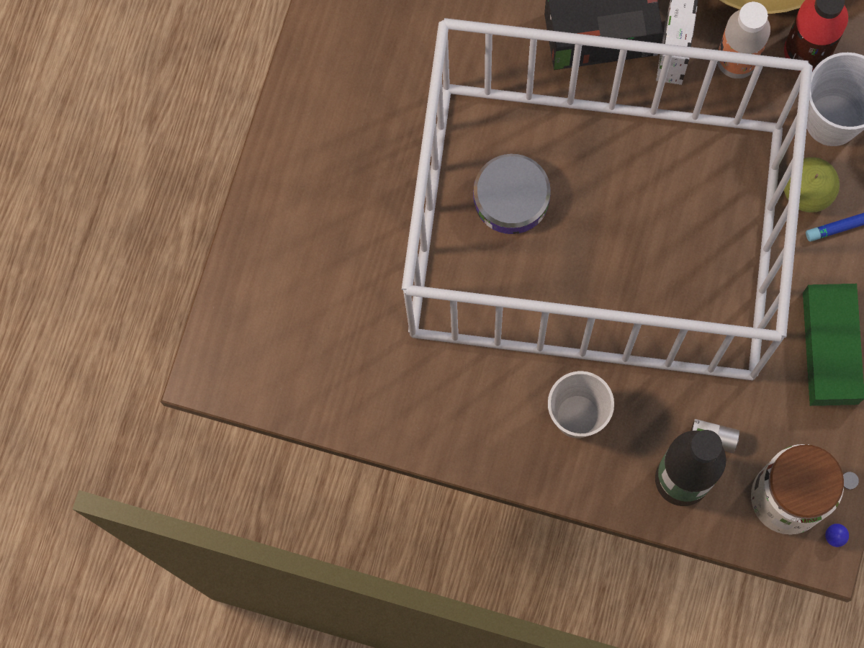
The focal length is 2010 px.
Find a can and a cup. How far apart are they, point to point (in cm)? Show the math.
Can: at (511, 194), depth ≈ 221.2 cm
Cup: at (837, 99), depth ≈ 226.1 cm
Difference across the image ≈ 38.4 cm
Depth difference = 226.1 − 221.2 = 4.9 cm
Distance = √(difference across the image² + depth difference²) = √(38.4² + 4.9²) = 38.7 cm
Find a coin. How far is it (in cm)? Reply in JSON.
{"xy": [850, 480], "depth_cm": 216.9}
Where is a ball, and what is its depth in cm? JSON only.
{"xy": [837, 535], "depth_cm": 213.4}
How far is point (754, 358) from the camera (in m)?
2.19
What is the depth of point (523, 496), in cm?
217.5
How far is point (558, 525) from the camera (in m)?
3.05
